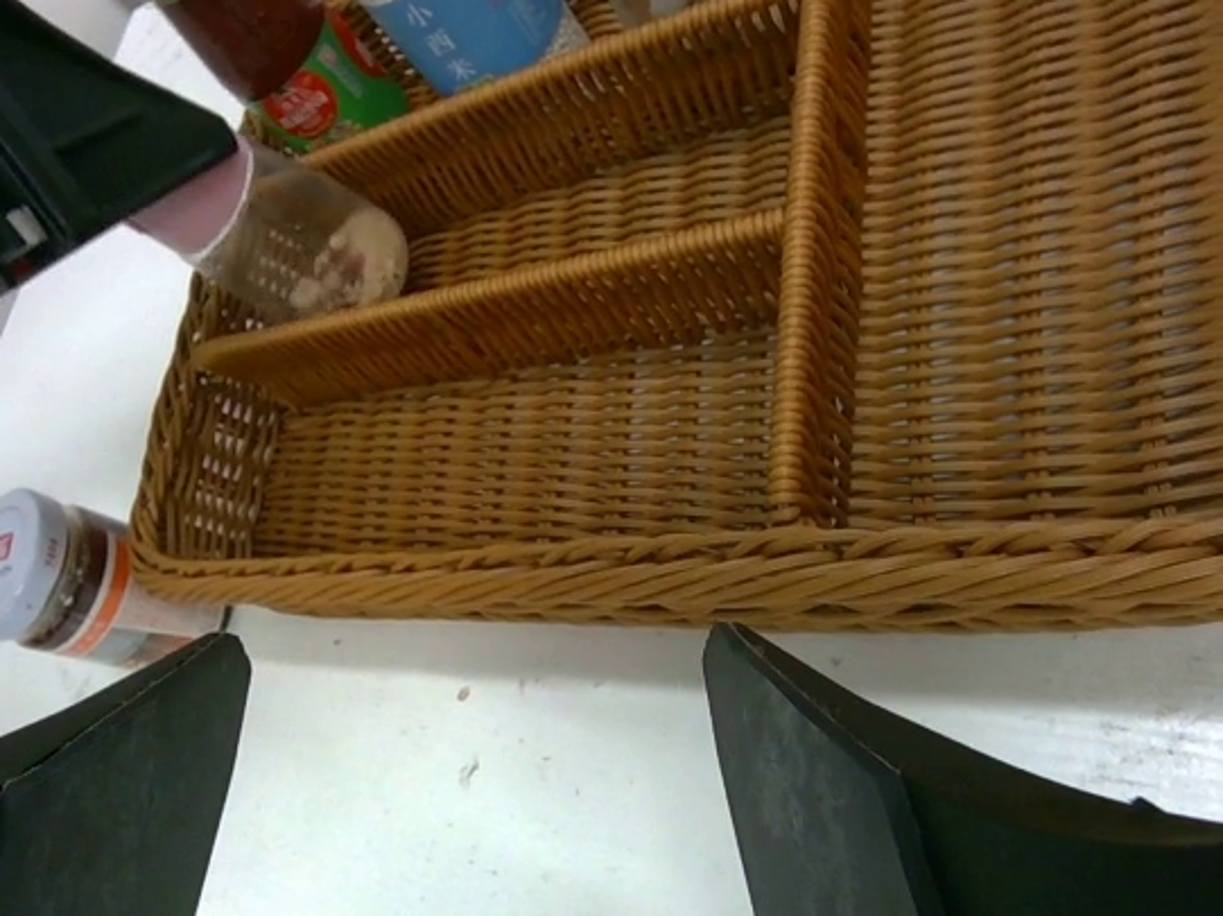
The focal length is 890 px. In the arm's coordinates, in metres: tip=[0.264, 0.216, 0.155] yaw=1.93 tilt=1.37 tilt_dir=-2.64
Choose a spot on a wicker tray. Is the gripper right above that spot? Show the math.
Wicker tray: at (1034, 467)
Going straight down, the gripper lands at: (761, 769)
Gap right in the picture: about 0.085 m
Gap up in the picture: about 0.064 m
Picture right, in the arm's axes = (cos(yaw), sin(yaw)) = (cos(1.93), sin(1.93)) = (-0.352, 0.936)
Picture up, in the arm's axes = (-sin(yaw), cos(yaw)) = (-0.936, -0.352)
Move = gap right * picture right + gap up * picture up = 0.085 * (-0.352, 0.936) + 0.064 * (-0.936, -0.352) = (-0.090, 0.057) m
Target = tip + move = (0.264, 0.216) + (-0.090, 0.057) = (0.174, 0.273) m
Distance to move = sqrt((-0.090)^2 + 0.057^2) = 0.107 m
Lined up (within 0.02 m)? 0.107 >= 0.02, so no
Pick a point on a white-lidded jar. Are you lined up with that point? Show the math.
White-lidded jar: at (44, 582)
Going straight down, the gripper lands at: (761, 769)
Gap right in the picture: about -0.236 m
Gap up in the picture: about 0.084 m
Picture right, in the arm's axes = (cos(yaw), sin(yaw)) = (cos(1.93), sin(1.93)) = (-0.352, 0.936)
Picture up, in the arm's axes = (-sin(yaw), cos(yaw)) = (-0.936, -0.352)
Move = gap right * picture right + gap up * picture up = -0.236 * (-0.352, 0.936) + 0.084 * (-0.936, -0.352) = (0.004, -0.250) m
Target = tip + move = (0.264, 0.216) + (0.004, -0.250) = (0.268, -0.034) m
Distance to move = sqrt(0.004^2 + (-0.250)^2) = 0.250 m
Lined up (within 0.02 m)? 0.250 >= 0.02, so no
